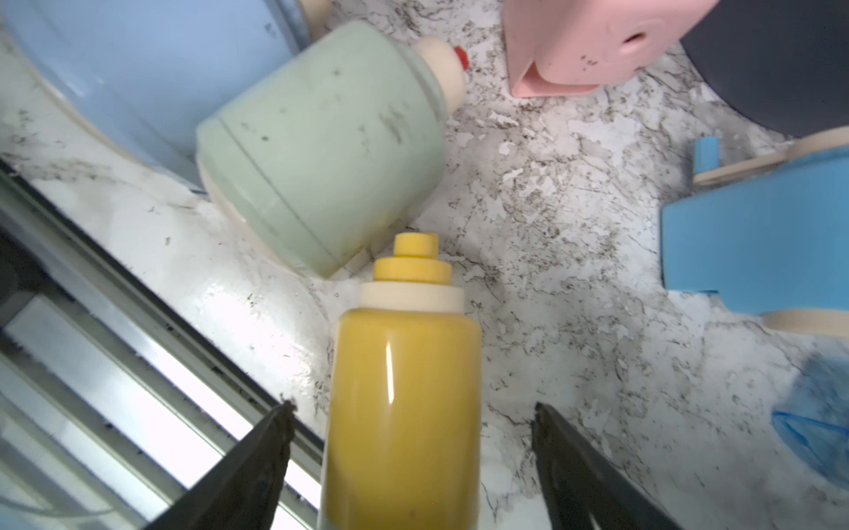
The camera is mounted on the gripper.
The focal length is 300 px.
Prompt: What's the along-axis gap between the gripper tips and the mint green sharpener seen at x=322, y=152?
Response: 0.6 inches

Prompt: Gripper needs to go left or right to reach the mint green sharpener seen at x=322, y=152?
Response: left

